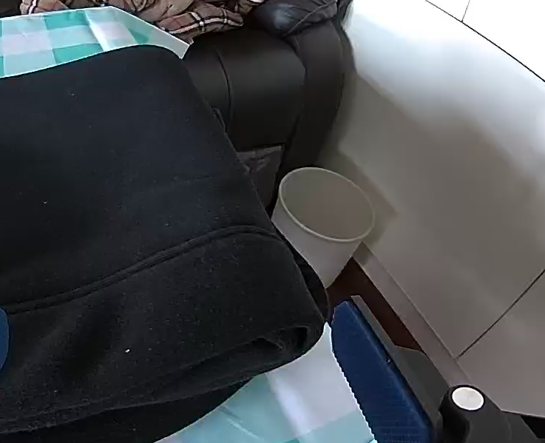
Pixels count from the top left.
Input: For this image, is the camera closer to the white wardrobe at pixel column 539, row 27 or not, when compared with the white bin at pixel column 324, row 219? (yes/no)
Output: yes
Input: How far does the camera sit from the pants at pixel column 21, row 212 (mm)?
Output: 193 millimetres
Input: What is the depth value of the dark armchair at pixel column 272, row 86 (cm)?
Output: 88.2 centimetres
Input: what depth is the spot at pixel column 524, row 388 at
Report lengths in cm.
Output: 82.4 centimetres
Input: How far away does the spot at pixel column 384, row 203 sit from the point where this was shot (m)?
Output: 1.069 metres
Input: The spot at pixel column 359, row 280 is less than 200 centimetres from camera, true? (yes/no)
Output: yes
